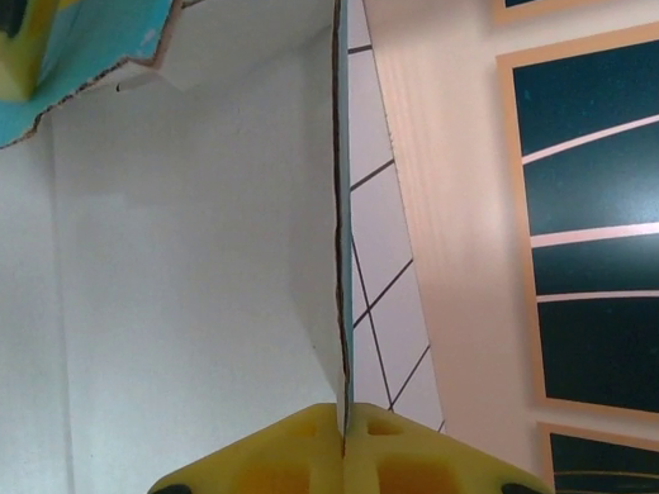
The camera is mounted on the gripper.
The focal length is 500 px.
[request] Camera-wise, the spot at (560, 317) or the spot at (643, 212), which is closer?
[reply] The spot at (643, 212)
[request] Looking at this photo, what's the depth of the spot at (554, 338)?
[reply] Approx. 452mm
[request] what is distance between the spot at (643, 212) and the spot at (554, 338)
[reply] Approx. 138mm
